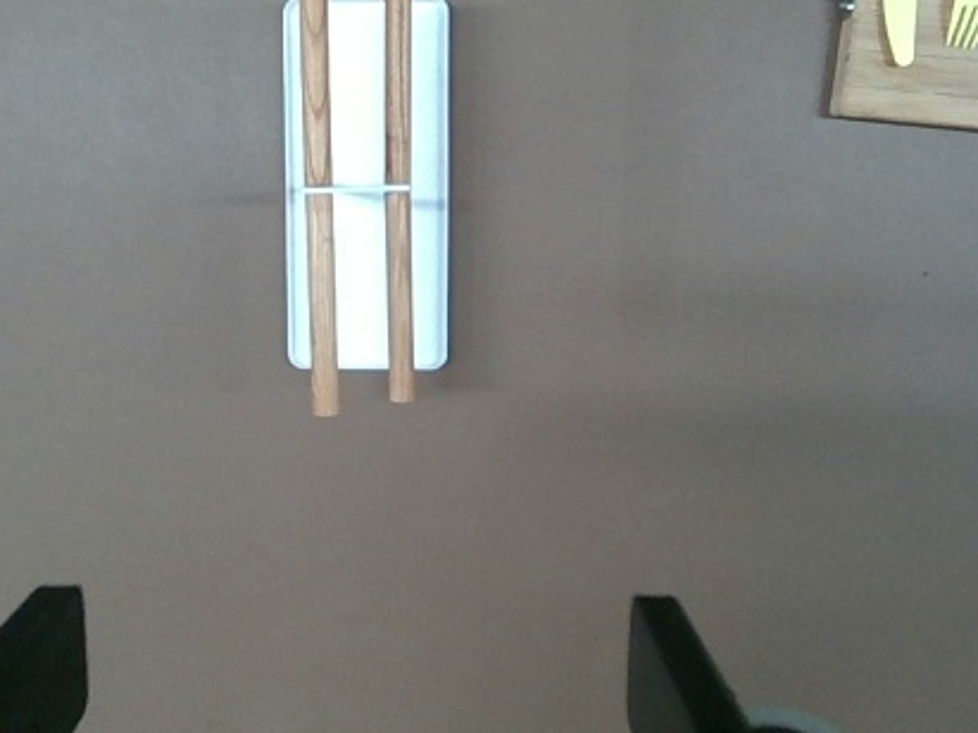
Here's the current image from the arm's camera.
The fingertips would come level with the white tray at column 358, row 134 after a forward move of 0.407m.
The sideways and vertical offset from the gripper's axis to the white tray is 0.026m left and 0.126m up.
